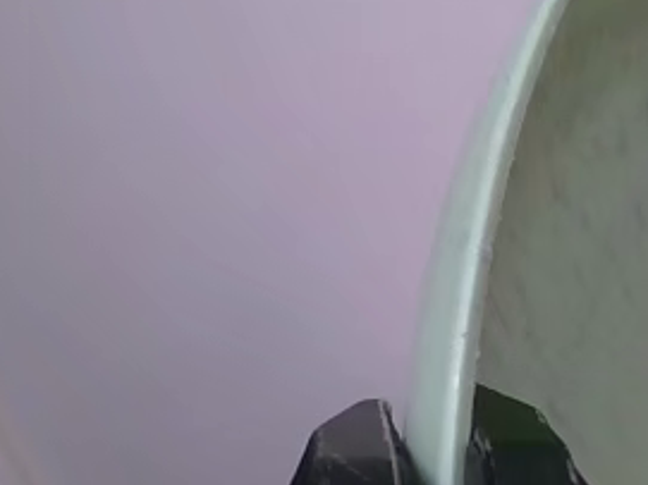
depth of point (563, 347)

around 11.7 centimetres

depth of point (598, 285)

around 12.4 centimetres

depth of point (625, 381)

around 12.3 centimetres

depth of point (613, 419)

around 12.1 centimetres

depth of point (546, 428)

around 7.7 centimetres

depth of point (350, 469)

around 7.2 centimetres

